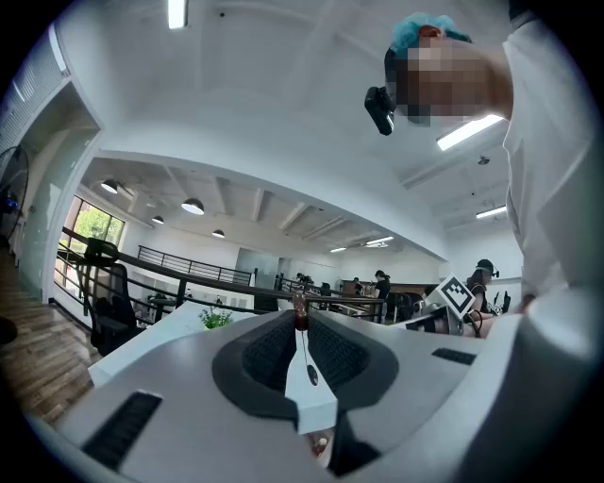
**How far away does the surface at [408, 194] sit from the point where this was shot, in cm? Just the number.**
277.5

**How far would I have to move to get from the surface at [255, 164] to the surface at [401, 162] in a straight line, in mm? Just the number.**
2893

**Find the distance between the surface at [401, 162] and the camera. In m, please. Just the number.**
2.417

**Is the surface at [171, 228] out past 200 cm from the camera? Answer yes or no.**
Yes.

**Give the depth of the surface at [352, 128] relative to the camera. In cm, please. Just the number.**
205.4

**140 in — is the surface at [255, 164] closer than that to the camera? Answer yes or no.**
Yes.

